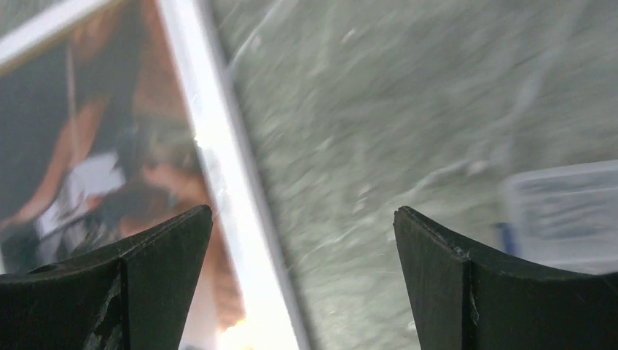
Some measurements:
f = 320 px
Quick one: depth of the spot at pixel (320, 292)?
Options: 12.1 cm | 49.0 cm | 6.0 cm | 24.3 cm
Answer: 24.3 cm
Depth reading at the spot at pixel (131, 95)?
Options: 29.2 cm | 19.0 cm
Answer: 29.2 cm
Please report the distance between the lens and the spot at pixel (506, 216).
Options: 29.7 cm | 60.2 cm | 42.3 cm | 20.9 cm
Answer: 20.9 cm
The spot at pixel (283, 152) — depth?
Options: 25.1 cm | 40.6 cm
Answer: 25.1 cm
please estimate depth for the spot at pixel (345, 35)
Options: 23.7 cm | 15.9 cm
Answer: 23.7 cm
